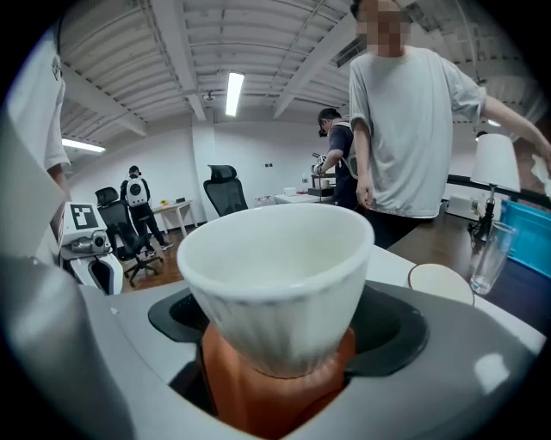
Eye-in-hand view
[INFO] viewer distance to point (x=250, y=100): 8.3 feet.
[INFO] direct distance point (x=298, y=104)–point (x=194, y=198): 12.1 feet.
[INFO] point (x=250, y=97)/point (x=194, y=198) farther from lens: Point (x=194, y=198).
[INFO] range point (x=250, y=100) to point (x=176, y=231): 12.8 feet.
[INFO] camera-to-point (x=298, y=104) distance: 9.0 feet.
